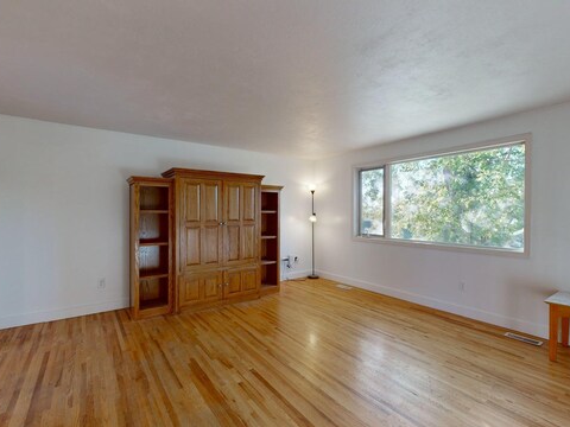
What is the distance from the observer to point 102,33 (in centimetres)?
179

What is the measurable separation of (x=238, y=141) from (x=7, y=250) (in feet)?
10.2

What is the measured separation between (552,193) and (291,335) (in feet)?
10.2

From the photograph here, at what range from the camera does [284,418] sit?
6.17 feet

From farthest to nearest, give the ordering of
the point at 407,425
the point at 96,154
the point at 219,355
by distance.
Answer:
the point at 96,154 → the point at 219,355 → the point at 407,425

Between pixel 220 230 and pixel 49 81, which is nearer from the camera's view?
pixel 49 81

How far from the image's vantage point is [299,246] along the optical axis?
582 cm

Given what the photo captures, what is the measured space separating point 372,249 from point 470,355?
7.46ft

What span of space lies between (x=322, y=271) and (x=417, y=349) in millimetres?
3036

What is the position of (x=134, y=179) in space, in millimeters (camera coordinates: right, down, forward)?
(-1872, -420, 3622)

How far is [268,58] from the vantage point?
2075 mm

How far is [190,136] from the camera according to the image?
4.23 metres

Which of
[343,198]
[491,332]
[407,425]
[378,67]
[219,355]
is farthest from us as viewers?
[343,198]

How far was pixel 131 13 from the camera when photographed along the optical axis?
1603 millimetres

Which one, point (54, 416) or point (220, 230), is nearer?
point (54, 416)

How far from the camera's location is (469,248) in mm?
3650

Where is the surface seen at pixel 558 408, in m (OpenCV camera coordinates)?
(1.87, 1.34, 1.98)

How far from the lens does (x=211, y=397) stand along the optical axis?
6.86ft

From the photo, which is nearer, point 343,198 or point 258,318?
point 258,318

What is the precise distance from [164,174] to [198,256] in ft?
4.03

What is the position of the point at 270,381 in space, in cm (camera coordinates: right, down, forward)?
(-12, 133, 229)

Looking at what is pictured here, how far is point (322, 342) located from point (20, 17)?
3349mm

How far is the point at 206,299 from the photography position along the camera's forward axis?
4.02 m
